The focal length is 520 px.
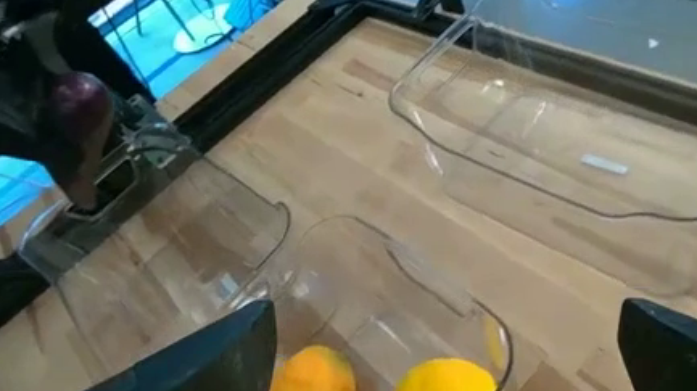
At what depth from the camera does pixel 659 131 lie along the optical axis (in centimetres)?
41.4

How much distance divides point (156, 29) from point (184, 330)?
2.953m

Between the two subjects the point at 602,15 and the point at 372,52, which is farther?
the point at 602,15

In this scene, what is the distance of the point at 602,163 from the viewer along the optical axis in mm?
418

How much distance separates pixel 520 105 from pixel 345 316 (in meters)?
0.261

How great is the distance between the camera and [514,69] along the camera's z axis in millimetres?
535

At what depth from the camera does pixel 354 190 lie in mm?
521

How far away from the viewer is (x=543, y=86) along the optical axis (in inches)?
19.77

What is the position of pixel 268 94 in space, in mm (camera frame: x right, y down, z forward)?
(-100, -128, 696)

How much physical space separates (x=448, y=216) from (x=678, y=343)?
37.4 cm

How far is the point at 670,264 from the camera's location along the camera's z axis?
0.343 meters

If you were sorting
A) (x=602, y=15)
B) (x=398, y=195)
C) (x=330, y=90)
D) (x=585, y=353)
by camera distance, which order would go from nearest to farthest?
(x=585, y=353)
(x=398, y=195)
(x=330, y=90)
(x=602, y=15)

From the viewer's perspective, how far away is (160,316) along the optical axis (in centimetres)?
51.9

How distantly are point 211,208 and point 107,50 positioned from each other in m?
0.444

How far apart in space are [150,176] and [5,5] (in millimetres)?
296

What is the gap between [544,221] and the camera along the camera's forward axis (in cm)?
40.8

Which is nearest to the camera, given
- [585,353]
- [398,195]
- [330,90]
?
[585,353]

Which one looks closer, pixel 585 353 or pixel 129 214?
pixel 585 353

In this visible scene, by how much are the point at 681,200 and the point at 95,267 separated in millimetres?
587

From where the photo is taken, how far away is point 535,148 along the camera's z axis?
45.8cm

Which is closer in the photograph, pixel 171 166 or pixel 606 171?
pixel 606 171

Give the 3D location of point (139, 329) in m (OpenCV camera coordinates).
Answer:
(-0.200, 0.129, 0.520)

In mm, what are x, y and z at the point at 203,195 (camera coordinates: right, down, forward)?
(-161, 1, 616)
